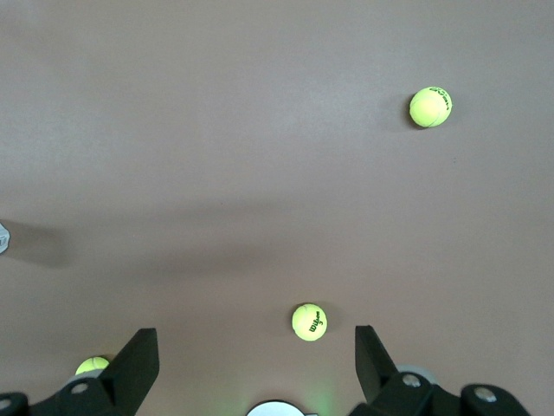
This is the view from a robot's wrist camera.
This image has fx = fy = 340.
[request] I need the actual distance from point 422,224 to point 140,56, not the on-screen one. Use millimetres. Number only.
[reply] 618
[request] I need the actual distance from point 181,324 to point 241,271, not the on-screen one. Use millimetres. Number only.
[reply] 175
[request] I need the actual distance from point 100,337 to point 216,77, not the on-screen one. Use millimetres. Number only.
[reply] 590
